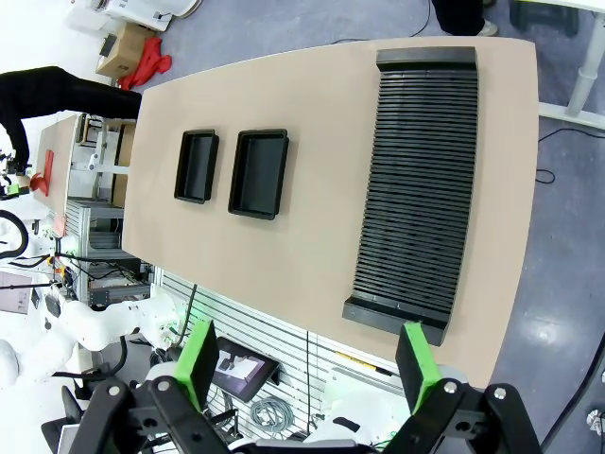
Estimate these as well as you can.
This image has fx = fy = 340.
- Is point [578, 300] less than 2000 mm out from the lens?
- Yes.
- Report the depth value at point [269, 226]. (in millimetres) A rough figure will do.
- Around 735 mm.
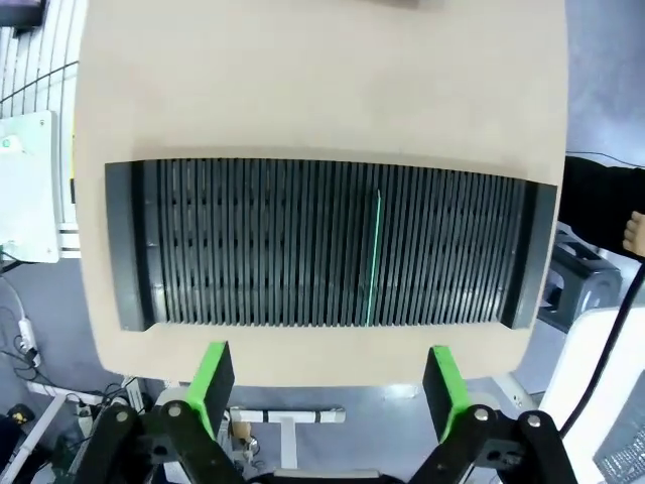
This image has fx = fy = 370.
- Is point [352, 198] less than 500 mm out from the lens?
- Yes.
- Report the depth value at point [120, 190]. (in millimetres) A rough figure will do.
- Around 309 mm.
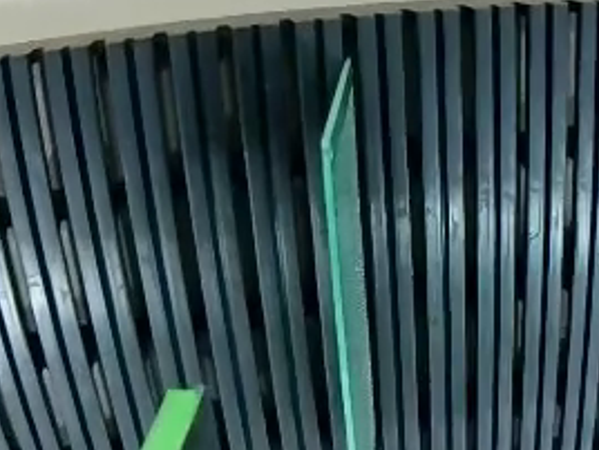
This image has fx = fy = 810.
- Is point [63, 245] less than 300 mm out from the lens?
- Yes.
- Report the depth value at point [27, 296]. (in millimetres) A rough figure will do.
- Around 219 mm.
